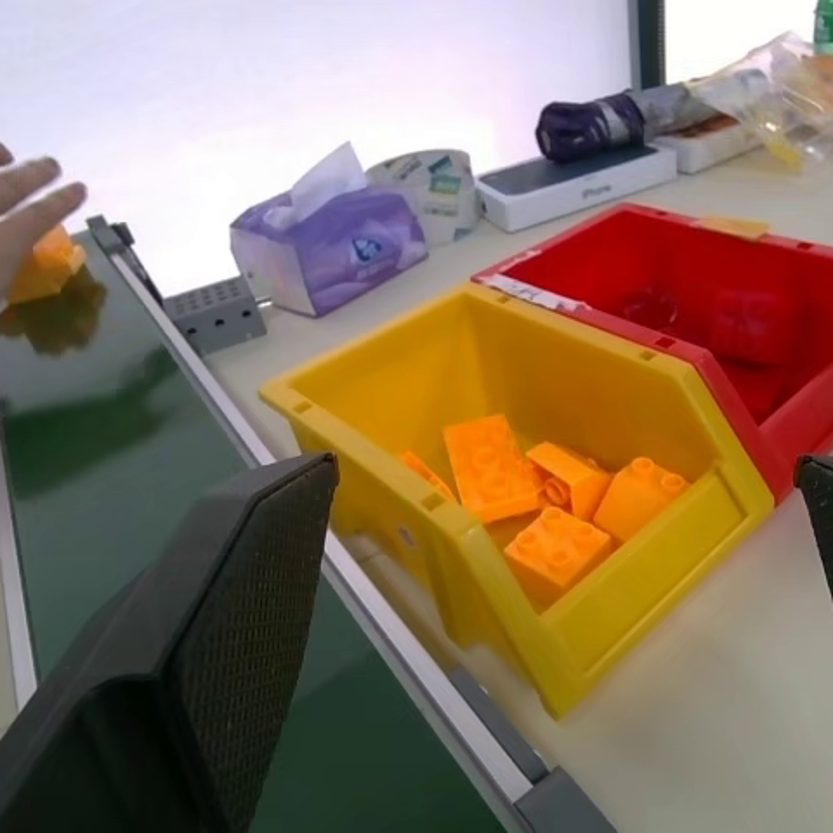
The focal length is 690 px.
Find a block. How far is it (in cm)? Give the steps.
Location: (641, 490)
Endpoints: (598, 528), (665, 469)
Span in pixels = sqrt((665 - 598)^2 + (528 - 469)^2) = 89 px
Physical span: about 3.7 cm
Depth = focal length * physical span / span in pixels = 690 * 3.7 / 89 = 28.7 cm
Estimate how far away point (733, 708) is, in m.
0.229
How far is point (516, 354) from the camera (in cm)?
33.5
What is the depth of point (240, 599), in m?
0.069
